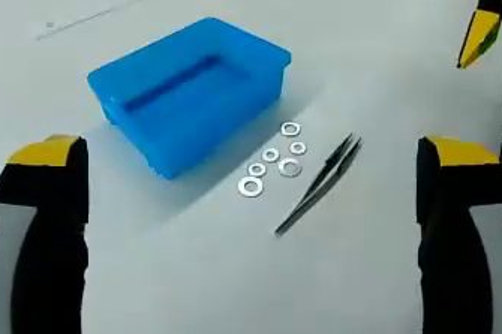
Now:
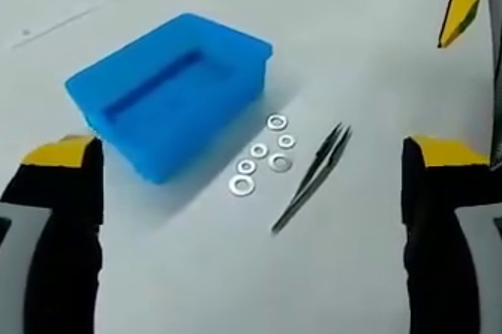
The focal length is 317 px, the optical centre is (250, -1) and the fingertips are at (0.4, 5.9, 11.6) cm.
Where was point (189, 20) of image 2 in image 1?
[212, 24]
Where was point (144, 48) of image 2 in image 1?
[166, 48]
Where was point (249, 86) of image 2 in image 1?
[266, 91]
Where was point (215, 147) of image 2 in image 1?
[227, 148]
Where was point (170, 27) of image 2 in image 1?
[192, 30]
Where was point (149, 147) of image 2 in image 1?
[164, 143]
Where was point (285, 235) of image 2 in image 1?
[290, 237]
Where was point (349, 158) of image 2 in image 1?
[358, 168]
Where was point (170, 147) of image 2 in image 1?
[184, 144]
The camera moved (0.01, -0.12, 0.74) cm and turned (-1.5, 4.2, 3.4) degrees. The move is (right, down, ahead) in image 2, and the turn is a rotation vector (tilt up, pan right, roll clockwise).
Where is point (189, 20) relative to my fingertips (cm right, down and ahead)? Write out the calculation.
Match in image 1: (212, 24)
Lens distortion: small
Corrected for the turn = (212, 24) rotated by (1.5, -4.2, -3.4) degrees = (190, 19)
Disparity in x = 190 - 189 = 1 px, too small to triangulate
Estimated depth ≈ 35.6 cm
Right of the camera ≈ -7.0 cm
Down from the camera ≈ 2.3 cm
Offset = (right, down, depth) - fingertips = (-7.0, 2.3, 35.6) - (0.4, 5.9, 11.6) = (-7.4, -3.6, 24.0) cm
Between the fingers? no
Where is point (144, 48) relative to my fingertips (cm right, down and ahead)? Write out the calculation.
Match in image 1: (166, 48)
Lens distortion: small
Corrected for the turn = (166, 48) rotated by (1.5, -4.2, -3.4) degrees = (144, 46)
Disparity in y = 46 - 48 = -2 px, too small to triangulate
Estimated depth ≈ 31.6 cm
Right of the camera ≈ -11.1 cm
Down from the camera ≈ 5.1 cm
Offset = (right, down, depth) - fingertips = (-11.1, 5.1, 31.6) - (0.4, 5.9, 11.6) = (-11.5, -0.8, 20.0) cm
Between the fingers? no
